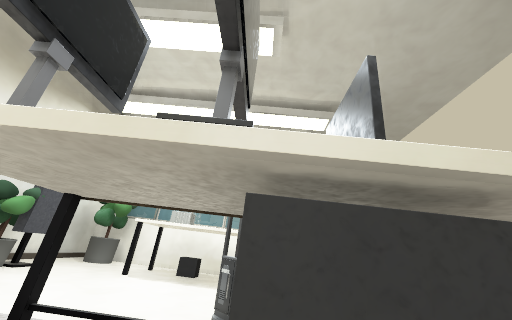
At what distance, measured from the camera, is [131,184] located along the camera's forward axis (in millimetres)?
830

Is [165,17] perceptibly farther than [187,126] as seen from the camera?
Yes

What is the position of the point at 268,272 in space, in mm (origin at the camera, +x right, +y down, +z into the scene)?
(22, 196, 386)

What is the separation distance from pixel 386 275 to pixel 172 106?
4.365 metres

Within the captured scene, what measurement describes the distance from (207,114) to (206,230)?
2.144 metres

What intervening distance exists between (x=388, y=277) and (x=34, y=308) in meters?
1.506

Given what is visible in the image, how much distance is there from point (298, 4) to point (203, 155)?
2801mm

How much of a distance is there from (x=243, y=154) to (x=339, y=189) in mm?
299

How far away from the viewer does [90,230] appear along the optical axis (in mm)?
4688

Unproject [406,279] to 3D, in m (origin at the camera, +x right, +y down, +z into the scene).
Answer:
(0.258, 0.205, 0.379)

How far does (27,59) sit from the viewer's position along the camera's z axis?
10.451 feet

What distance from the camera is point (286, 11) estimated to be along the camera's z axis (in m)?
2.640

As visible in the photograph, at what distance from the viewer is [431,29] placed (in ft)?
8.657

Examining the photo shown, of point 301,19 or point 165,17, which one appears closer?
point 165,17

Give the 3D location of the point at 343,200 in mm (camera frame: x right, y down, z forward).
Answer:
(272, 126, 688)

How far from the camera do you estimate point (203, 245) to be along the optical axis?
4521 mm

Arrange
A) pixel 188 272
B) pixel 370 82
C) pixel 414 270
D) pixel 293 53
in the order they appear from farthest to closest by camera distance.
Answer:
1. pixel 188 272
2. pixel 293 53
3. pixel 370 82
4. pixel 414 270

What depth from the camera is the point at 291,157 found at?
1.417 feet

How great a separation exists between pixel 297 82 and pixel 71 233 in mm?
5030

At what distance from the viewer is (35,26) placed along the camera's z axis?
64.5 cm

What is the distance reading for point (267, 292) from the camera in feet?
1.228

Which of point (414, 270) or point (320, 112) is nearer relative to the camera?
point (414, 270)

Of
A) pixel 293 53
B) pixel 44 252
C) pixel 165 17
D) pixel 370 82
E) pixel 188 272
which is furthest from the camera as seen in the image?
pixel 188 272
